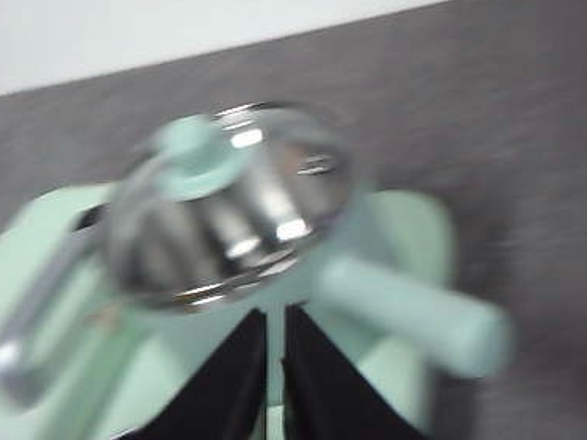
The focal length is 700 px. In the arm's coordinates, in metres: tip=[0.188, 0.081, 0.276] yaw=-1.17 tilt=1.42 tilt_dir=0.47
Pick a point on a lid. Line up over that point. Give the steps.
Lid: pixel (230, 202)
Where the gripper would land: below the image
Error right in the image ≈ -0.067 m
Error up in the image ≈ 0.210 m
Image right, in the arm's axes = (cos(yaw), sin(yaw)) = (cos(-1.17), sin(-1.17)) = (0.390, -0.921)
Image up, in the arm's axes = (-sin(yaw), cos(yaw)) = (0.921, 0.390)
Move = error right * image right + error up * image up = -0.067 * (0.390, -0.921) + 0.210 * (0.921, 0.390) = (0.167, 0.144) m
New position = tip + move = (0.188, 0.081) + (0.167, 0.144) = (0.355, 0.225) m
Length of the move = sqrt(0.167^2 + 0.144^2) = 0.221 m
Lined up before the move (within 0.02 m)? 0.221 >= 0.02, so no
